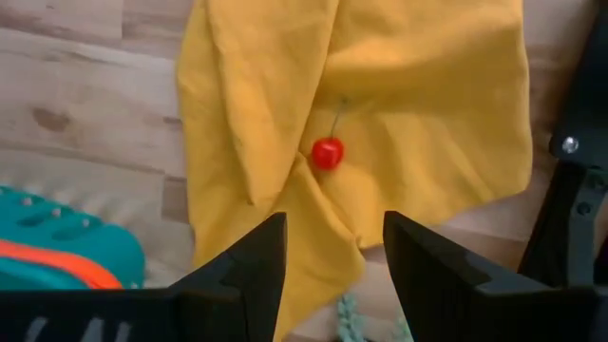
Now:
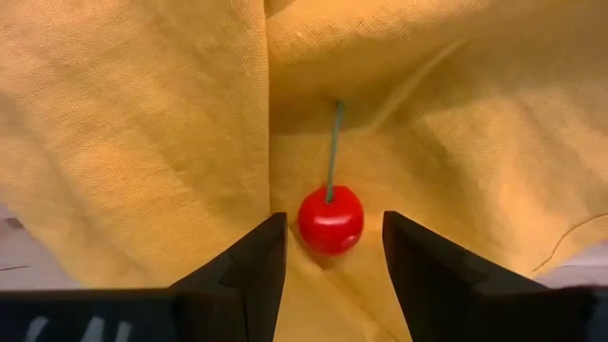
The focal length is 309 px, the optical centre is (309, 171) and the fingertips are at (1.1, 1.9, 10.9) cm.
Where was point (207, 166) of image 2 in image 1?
[282, 108]
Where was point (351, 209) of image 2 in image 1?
[339, 147]
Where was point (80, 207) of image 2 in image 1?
[219, 110]
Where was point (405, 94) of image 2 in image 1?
[375, 102]
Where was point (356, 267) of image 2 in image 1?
[335, 187]
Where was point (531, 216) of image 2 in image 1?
[426, 180]
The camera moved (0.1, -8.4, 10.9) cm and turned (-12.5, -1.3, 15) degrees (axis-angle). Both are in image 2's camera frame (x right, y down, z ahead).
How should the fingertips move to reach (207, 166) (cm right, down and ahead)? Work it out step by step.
In image 1: (282, 108)
Lens distortion: small
Corrected for the turn = (282, 108) rotated by (12.5, 1.3, -15) degrees = (262, 44)
Shift in y = 44 - 166 = -122 px
Pixels from centre = 44 - 171 = -127 px
Depth = (focal length * move down - pixels from centre * move ahead) / shift = (309 * (-8.4) - (-127) * 10.9) / (-122) = (-2595.6 - (-1384.3)) / (-122) = -1211.3 / (-122) = 9.9 cm
Right of the camera = (x - centre x) * depth / focal length = (207 - 309) * 9.9 / 309 = -3.3 cm
Down from the camera = (y - centre y) * depth / focal length = (166 - 171) * 9.9 / 309 = -0.2 cm
Offset = (right, down, depth) - fingertips = (-3.3, -0.2, 9.9) - (1.1, 1.9, 10.9) = (-4.4, -2.1, -1.0) cm
If I closed now, would that point be between the fingertips? no
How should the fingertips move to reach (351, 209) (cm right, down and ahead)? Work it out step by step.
In image 1: (339, 147)
Lens distortion: small
Corrected for the turn = (339, 147) rotated by (12.5, 1.3, -15) degrees = (331, 69)
Shift in y = 69 - 209 = -140 px
Pixels from centre = 69 - 171 = -102 px
Depth = (focal length * move down - pixels from centre * move ahead) / shift = (309 * (-8.4) - (-102) * 10.9) / (-140) = (-2595.6 - (-1111.8)) / (-140) = -1483.8 / (-140) = 10.6 cm
Right of the camera = (x - centre x) * depth / focal length = (351 - 309) * 10.6 / 309 = 1.4 cm
Down from the camera = (y - centre y) * depth / focal length = (209 - 171) * 10.6 / 309 = 1.3 cm
Offset = (right, down, depth) - fingertips = (1.4, 1.3, 10.6) - (1.1, 1.9, 10.9) = (0.3, -0.6, -0.3) cm
If I closed now, would that point be between the fingertips? yes
